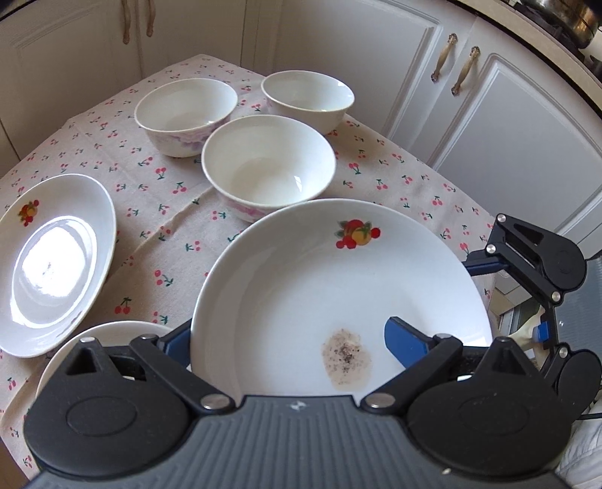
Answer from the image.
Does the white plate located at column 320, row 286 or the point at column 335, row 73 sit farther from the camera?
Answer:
the point at column 335, row 73
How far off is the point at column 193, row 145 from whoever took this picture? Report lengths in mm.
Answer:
~245mm
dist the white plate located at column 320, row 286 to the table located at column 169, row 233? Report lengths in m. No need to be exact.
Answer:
~0.14m
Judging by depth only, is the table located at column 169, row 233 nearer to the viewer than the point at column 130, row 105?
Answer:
yes
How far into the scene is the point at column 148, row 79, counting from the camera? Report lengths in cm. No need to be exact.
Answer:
~35cm
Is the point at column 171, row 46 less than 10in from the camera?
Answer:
no
